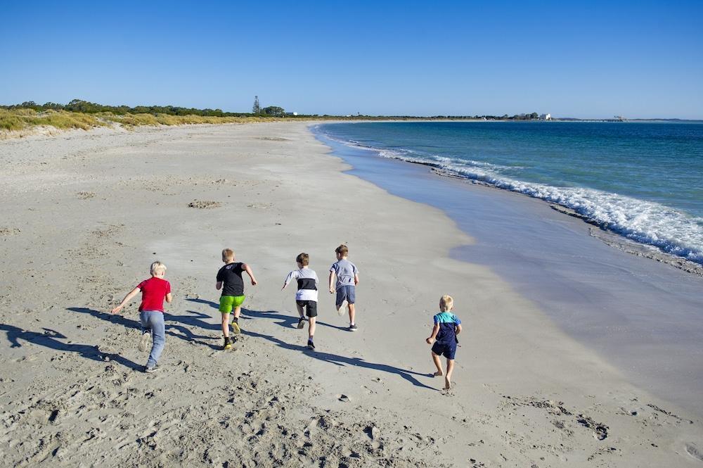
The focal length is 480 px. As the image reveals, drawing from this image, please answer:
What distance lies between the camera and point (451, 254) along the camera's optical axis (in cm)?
1120

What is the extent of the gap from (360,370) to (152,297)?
9.01 ft

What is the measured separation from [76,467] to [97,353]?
84.1 inches

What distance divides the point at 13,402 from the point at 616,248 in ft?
43.0

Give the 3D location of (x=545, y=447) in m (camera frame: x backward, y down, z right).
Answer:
(-4.66, 2.08, 1.90)

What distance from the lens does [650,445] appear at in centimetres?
477

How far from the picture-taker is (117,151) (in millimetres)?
28031

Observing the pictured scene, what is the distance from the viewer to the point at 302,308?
6.96 m

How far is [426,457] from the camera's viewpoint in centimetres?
442

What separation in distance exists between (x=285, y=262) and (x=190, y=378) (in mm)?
4364

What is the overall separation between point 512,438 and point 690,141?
274 ft

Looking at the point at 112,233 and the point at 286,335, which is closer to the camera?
the point at 286,335

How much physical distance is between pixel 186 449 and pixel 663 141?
81.3 m

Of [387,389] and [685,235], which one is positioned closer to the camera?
[387,389]

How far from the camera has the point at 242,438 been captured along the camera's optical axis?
454cm

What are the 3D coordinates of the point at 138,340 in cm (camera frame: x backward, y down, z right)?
(-643, 144, -286)

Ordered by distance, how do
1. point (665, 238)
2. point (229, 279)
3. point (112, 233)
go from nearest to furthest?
point (229, 279) < point (112, 233) < point (665, 238)

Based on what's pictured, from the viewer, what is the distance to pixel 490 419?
506cm

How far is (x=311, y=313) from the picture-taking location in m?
6.75

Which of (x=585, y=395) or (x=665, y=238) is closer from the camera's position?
(x=585, y=395)

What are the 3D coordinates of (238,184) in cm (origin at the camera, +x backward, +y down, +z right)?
(-1864, -192, -440)

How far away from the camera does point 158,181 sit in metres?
18.6

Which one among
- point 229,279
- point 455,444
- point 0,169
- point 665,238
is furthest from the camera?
point 0,169
